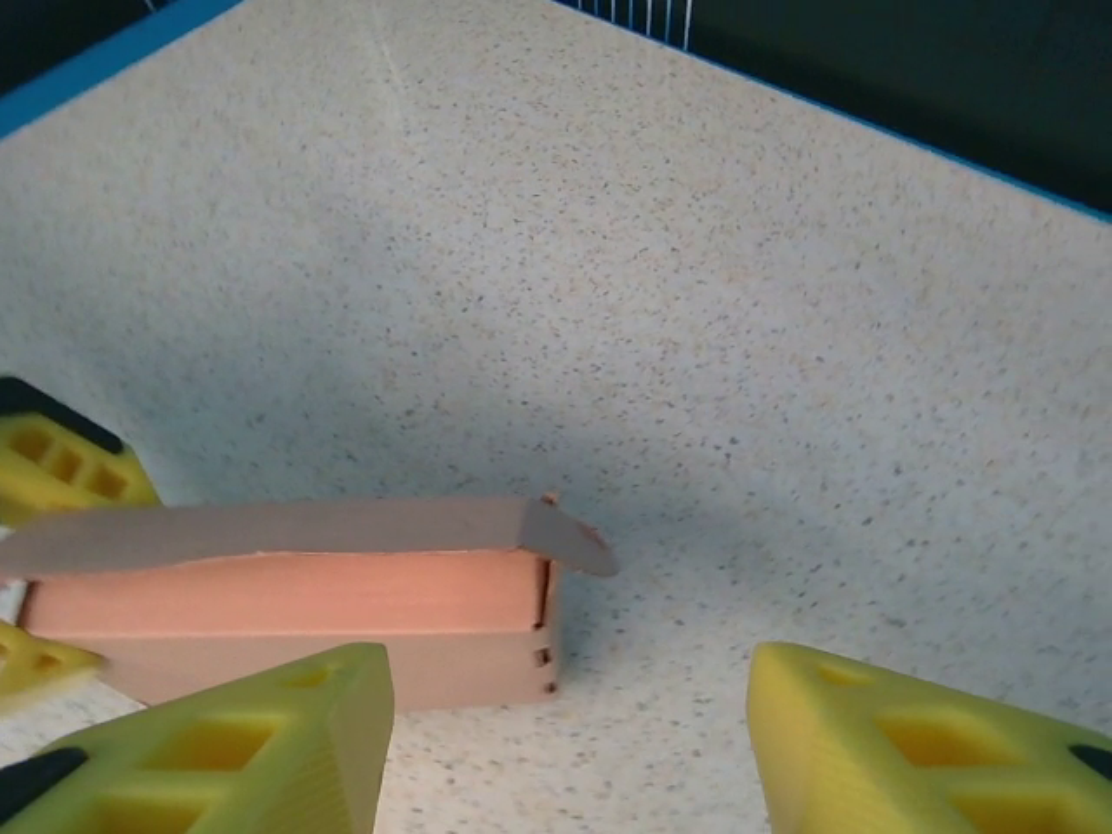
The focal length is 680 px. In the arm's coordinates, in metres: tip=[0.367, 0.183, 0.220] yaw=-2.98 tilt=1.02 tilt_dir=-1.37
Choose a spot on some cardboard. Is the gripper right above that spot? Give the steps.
Cardboard: pixel (195, 598)
Spot straight below the gripper: (603, 788)
Offset right in the image: about -0.110 m
Offset up in the image: about 0.039 m
Image right, in the arm's axes = (cos(yaw), sin(yaw)) = (cos(-2.98), sin(-2.98)) = (-0.987, -0.161)
Image up, in the arm's axes = (-sin(yaw), cos(yaw)) = (0.161, -0.987)
Move = offset right * image right + offset up * image up = -0.110 * (-0.987, -0.161) + 0.039 * (0.161, -0.987) = (0.115, -0.021) m
New position = tip + move = (0.367, 0.183) + (0.115, -0.021) = (0.482, 0.162) m
Distance to move = sqrt(0.115^2 + (-0.021)^2) = 0.117 m
Lined up (within 0.02 m)? 0.117 >= 0.02, so no
